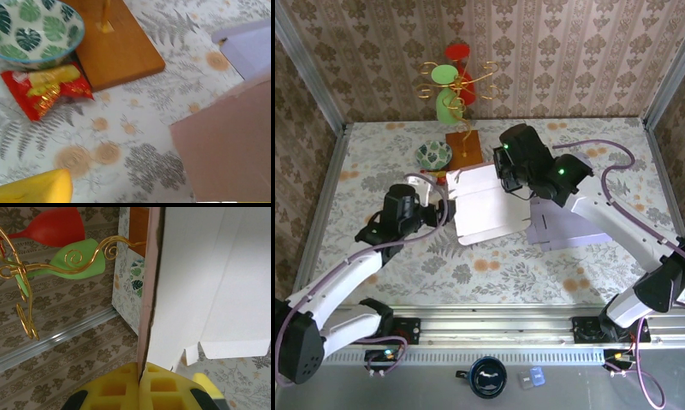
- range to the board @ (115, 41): 35 cm.
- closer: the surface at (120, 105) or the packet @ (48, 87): The packet @ (48, 87).
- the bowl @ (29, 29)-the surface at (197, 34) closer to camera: The bowl @ (29, 29).
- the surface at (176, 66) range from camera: 36 cm.
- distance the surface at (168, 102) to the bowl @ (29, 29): 23 cm.
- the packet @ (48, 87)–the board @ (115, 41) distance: 13 cm.
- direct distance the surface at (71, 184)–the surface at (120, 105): 21 cm.
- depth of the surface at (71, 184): 10 cm.
